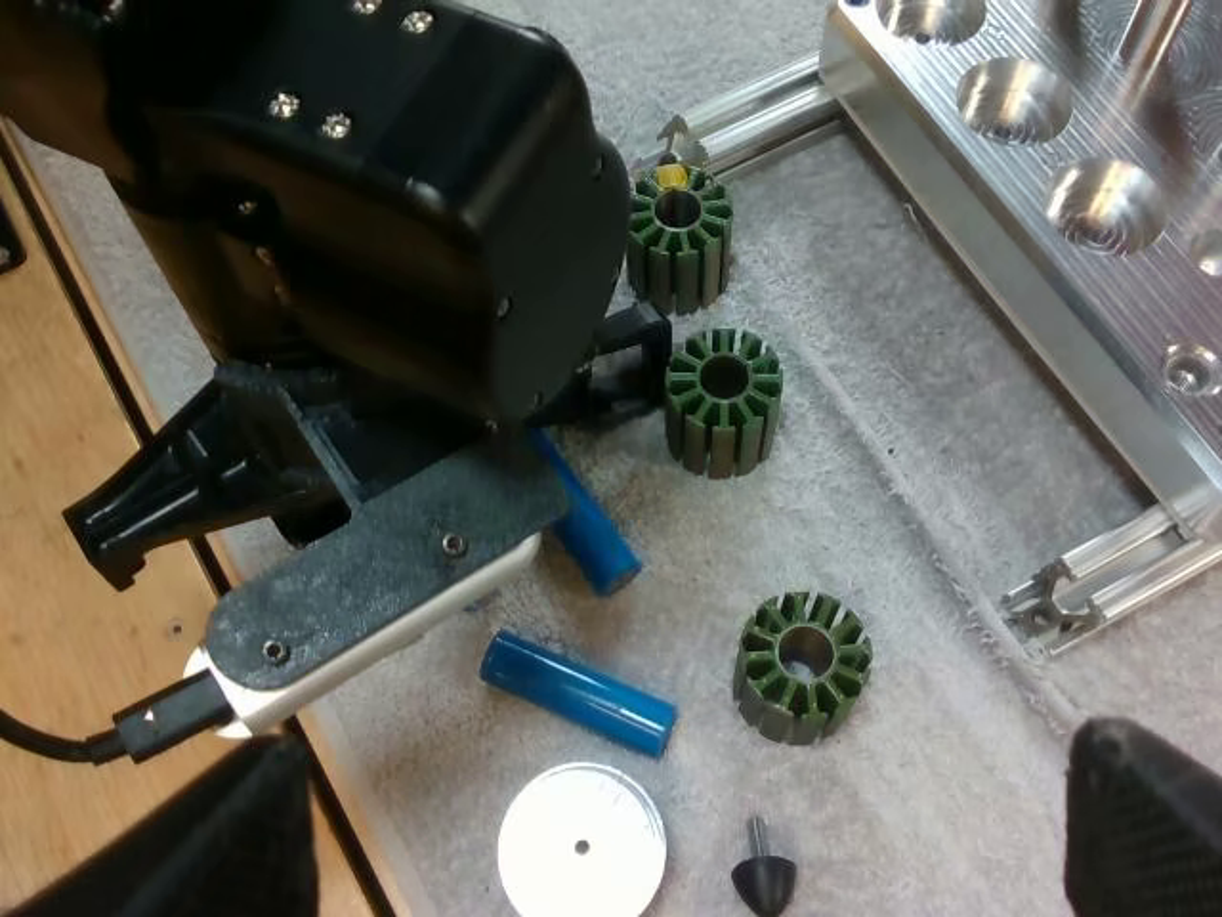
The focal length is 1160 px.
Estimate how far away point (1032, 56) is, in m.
0.415
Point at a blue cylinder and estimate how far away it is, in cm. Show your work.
Pixel: (569, 688)
Edge pixels: (485, 652), (668, 734)
Apparent size = √((668 - 485)² + (734 - 652)²) = 201 px
True size ≈ 6.4 cm
Distance = focal length × true size / apparent size = 1160 × 6.4 / 201 = 36.9 cm
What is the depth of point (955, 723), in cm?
37.4
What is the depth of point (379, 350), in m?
0.224
